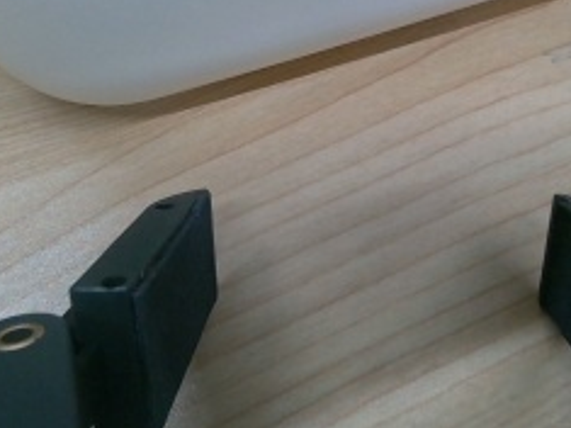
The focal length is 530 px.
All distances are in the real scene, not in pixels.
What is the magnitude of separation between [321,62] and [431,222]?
53 mm

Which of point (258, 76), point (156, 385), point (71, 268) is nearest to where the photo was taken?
point (156, 385)

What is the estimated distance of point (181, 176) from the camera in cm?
12.3

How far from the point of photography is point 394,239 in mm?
112

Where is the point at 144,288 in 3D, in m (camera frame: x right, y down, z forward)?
(-0.018, 0.009, 0.069)

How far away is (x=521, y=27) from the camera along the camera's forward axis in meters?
0.138

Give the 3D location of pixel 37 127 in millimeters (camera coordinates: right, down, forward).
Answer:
(-60, -21, 133)

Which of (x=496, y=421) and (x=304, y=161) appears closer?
(x=496, y=421)

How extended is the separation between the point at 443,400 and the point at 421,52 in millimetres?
87

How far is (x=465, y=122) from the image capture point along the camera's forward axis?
0.409 feet

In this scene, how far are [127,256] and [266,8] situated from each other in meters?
0.063

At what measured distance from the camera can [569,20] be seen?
0.138 meters

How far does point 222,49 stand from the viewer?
11.6cm

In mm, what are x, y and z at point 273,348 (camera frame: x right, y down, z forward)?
(-2, 26, 104)

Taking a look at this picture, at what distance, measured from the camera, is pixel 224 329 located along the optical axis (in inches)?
4.19

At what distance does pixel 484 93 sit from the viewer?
12.8 centimetres

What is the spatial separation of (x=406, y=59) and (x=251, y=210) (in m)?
0.058

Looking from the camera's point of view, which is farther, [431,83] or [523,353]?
[431,83]

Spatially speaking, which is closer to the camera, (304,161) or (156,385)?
(156,385)

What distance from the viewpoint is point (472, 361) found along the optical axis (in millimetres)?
99

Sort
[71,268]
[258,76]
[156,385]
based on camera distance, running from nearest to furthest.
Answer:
[156,385]
[71,268]
[258,76]

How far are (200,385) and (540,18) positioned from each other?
0.420 feet

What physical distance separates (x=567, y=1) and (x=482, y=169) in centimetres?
6.5
